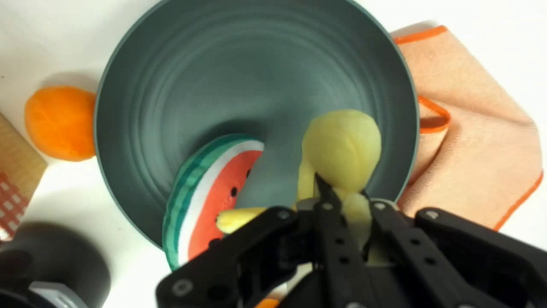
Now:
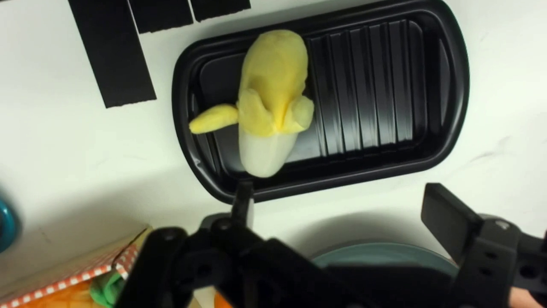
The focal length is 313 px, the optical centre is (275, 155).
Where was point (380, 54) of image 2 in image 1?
out of view
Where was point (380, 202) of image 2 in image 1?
out of view
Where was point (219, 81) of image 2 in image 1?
out of view
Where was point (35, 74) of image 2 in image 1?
out of view
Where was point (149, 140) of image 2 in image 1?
out of view
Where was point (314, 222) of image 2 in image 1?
out of view
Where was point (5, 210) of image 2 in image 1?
out of view
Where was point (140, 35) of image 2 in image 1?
out of view
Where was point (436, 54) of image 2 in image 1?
out of view
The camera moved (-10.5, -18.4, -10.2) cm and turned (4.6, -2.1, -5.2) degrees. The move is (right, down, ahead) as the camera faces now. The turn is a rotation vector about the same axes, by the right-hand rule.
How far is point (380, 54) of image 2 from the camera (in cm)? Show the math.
In image 1: out of view, so can't triangulate
Depth by eye ≈ 28.2 cm
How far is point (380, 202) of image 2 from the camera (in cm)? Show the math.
In image 1: out of view, so can't triangulate
Depth by eye ≈ 33.5 cm
